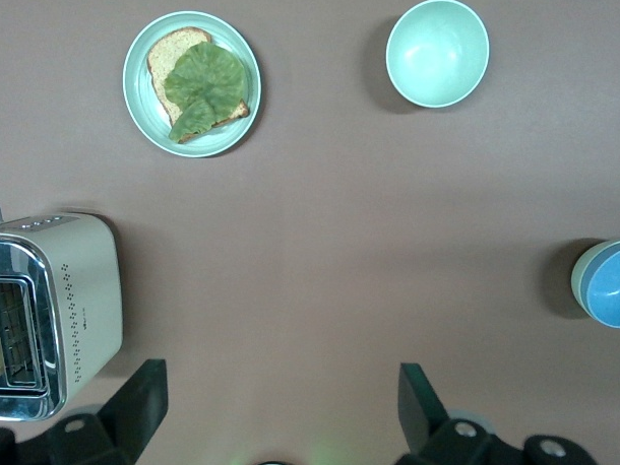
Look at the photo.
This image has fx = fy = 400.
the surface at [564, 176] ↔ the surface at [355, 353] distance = 17.1 inches.
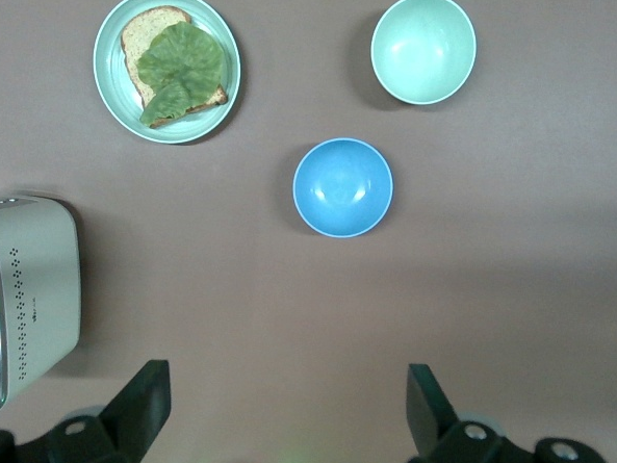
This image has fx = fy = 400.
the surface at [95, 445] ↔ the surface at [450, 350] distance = 24.9 inches.
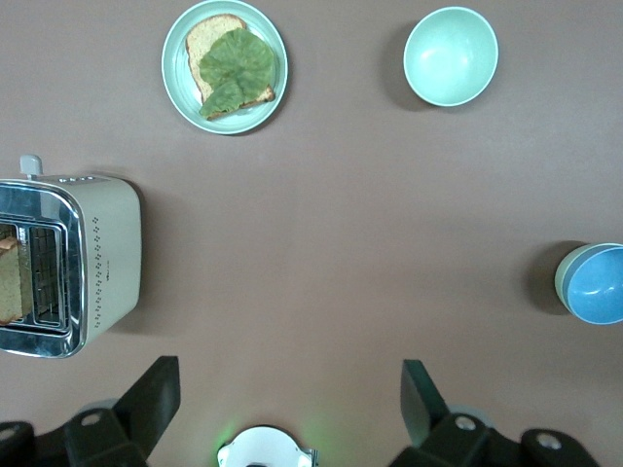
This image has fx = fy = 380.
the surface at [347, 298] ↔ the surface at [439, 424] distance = 22.8 inches.
